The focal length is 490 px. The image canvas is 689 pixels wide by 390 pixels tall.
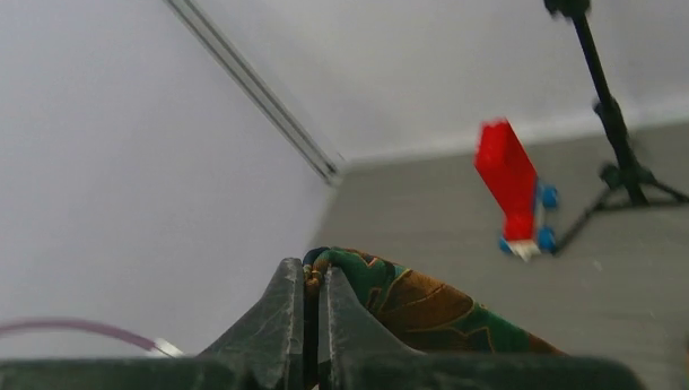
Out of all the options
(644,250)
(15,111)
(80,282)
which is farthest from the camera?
(80,282)

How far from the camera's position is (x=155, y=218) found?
727 mm

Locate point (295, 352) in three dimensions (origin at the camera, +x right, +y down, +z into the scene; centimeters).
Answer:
(-0.8, 2.7, 8.2)

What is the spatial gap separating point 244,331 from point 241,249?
776 millimetres

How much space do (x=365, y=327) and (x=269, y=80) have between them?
2.698ft

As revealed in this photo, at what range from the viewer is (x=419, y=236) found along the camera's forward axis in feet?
2.42

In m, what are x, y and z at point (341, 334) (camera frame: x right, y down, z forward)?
(-0.001, 0.026, 0.090)

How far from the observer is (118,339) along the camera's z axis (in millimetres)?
665

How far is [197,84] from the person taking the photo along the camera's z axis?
2.654 ft

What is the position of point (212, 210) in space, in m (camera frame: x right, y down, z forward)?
(-0.221, 0.027, 0.810)

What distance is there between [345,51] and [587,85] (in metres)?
0.34

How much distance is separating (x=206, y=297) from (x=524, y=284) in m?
0.49

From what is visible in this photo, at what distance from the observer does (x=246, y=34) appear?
804 millimetres

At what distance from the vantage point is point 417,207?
78.3 centimetres

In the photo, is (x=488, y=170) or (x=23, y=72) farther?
(x=23, y=72)

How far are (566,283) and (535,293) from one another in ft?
0.12

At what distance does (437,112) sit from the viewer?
0.79 m

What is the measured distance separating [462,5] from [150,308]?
1.978 feet

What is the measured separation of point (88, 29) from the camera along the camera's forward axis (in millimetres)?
673

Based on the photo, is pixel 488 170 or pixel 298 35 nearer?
pixel 488 170

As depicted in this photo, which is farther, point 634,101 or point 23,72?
point 634,101

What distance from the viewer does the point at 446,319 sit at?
0.15 metres

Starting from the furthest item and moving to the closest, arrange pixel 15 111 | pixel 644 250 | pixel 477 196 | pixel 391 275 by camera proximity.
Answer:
pixel 477 196 → pixel 15 111 → pixel 644 250 → pixel 391 275
